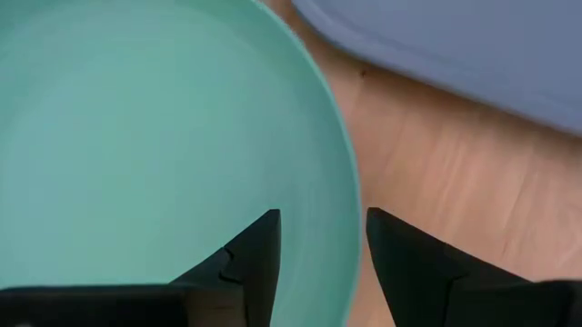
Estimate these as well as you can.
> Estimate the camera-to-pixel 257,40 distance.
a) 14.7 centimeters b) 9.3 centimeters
a
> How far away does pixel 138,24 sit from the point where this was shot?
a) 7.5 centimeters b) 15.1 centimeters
b
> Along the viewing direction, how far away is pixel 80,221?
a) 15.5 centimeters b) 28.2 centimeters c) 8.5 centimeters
a
